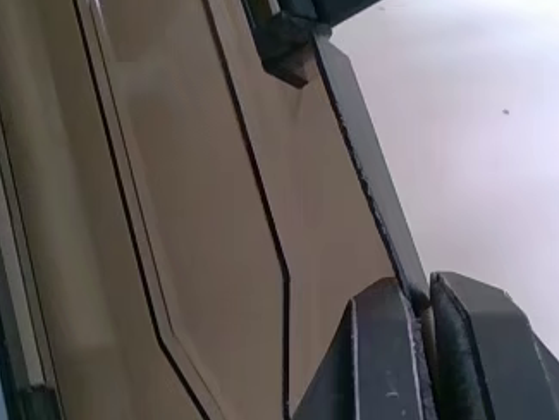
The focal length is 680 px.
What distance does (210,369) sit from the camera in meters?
0.133

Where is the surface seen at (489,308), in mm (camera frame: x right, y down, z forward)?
(24, 12, 77)

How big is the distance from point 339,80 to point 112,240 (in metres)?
0.067

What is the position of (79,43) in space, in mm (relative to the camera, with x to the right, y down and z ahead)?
(-45, -37, 159)

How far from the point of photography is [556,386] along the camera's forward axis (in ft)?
0.220

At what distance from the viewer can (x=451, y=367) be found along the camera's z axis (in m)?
0.074

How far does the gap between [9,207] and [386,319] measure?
0.363 ft

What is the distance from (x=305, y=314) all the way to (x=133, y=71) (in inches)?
2.61

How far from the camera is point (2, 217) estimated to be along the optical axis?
0.158 metres

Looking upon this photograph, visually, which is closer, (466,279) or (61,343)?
(466,279)

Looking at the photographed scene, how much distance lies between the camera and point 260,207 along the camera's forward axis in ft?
0.391

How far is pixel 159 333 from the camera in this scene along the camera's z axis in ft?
0.465

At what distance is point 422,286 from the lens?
9.1 centimetres

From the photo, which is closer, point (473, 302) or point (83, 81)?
point (473, 302)

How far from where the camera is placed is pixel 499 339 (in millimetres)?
72

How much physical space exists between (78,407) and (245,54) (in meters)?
0.083

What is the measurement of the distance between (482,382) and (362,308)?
18 mm

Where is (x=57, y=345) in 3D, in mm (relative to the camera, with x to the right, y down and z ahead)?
(-48, 30, 150)

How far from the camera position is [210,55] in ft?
0.412
